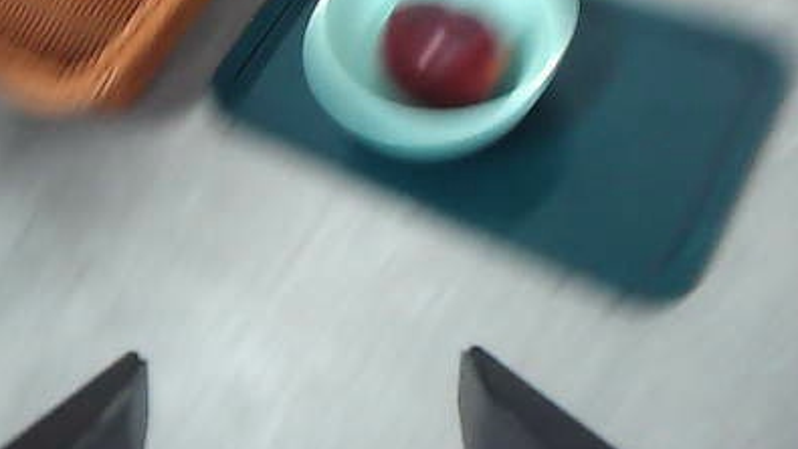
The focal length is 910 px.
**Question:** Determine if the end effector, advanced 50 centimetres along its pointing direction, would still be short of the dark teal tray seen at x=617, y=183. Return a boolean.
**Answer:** false

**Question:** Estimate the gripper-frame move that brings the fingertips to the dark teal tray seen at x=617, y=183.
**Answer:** You'd move 14.9 centimetres right, 9.2 centimetres down and 29.1 centimetres forward.

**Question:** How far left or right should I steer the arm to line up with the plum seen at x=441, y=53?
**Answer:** Roughly 6.5 centimetres right.

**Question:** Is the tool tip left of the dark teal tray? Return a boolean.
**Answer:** true

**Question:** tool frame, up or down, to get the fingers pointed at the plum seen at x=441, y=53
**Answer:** In the gripper's frame, pointing straight at the plum seen at x=441, y=53 requires the gripper to move down.

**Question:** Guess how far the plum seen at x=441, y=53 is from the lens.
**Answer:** About 42.0 centimetres from the camera.

